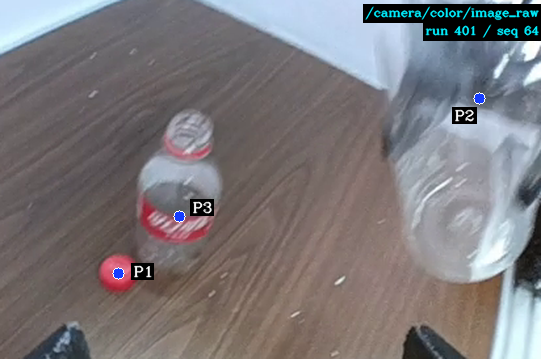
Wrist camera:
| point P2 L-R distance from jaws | 0.060 m right |
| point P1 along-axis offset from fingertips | 0.198 m |
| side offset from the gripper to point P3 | 0.046 m left |
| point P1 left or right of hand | Left |
